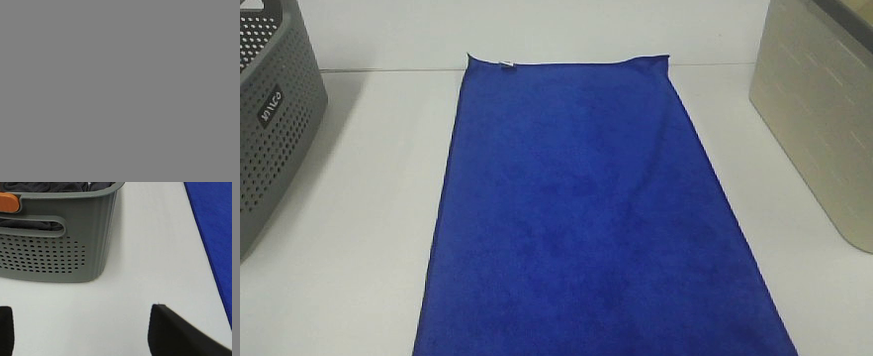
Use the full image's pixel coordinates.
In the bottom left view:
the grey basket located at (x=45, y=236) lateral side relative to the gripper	left
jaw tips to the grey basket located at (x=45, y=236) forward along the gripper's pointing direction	22 cm
